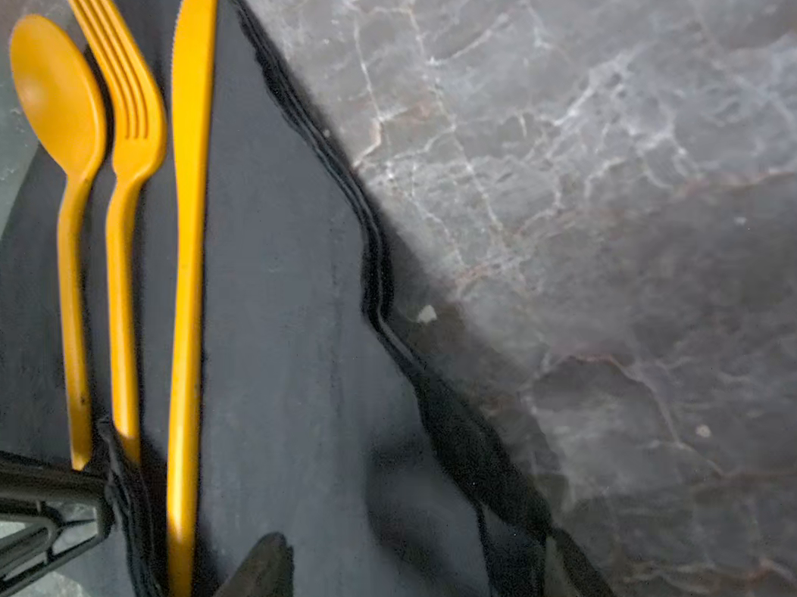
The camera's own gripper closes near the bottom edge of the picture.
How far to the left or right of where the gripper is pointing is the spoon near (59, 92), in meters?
0.107 meters to the left
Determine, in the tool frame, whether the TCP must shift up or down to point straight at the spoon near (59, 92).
Up
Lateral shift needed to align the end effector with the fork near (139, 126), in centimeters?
7.9 centimeters to the left
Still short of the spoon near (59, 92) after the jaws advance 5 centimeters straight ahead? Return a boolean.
True
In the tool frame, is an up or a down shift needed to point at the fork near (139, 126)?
Up
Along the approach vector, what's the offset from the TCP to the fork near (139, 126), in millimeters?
~92 millimeters
